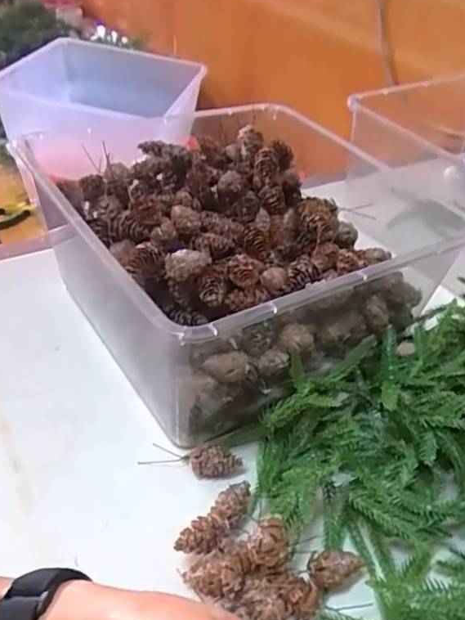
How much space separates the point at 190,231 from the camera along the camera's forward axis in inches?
18.43

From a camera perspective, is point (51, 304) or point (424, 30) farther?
point (424, 30)

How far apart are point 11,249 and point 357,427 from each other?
41.7cm

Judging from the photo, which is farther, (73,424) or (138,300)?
(73,424)

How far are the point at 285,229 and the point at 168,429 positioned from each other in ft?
0.67

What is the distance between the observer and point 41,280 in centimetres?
56.1

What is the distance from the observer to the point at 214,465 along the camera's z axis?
393 mm

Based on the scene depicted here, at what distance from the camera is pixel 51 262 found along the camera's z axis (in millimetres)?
588

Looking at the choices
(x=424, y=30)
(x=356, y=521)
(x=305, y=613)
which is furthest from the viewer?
(x=424, y=30)

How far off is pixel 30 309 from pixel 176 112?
0.62m

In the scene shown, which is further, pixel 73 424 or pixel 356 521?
pixel 73 424

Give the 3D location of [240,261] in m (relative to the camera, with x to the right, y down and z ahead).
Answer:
(0.006, -0.038, 0.428)

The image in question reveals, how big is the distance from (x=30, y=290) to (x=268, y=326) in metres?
0.27

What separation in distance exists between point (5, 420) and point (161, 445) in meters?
0.13

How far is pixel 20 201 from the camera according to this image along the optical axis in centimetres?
111.4

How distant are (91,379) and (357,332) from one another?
0.23m

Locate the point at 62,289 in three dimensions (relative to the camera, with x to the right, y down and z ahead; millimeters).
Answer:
(-172, -21, 556)

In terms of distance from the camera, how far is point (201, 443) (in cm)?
41.8

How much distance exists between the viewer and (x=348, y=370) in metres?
0.42

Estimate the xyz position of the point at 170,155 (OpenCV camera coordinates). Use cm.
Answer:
(-5.9, -14.7, 52.5)

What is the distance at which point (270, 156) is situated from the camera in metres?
0.53

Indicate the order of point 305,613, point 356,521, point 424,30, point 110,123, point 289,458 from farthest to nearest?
point 424,30 > point 110,123 > point 289,458 > point 356,521 > point 305,613

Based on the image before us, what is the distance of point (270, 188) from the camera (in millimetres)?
531
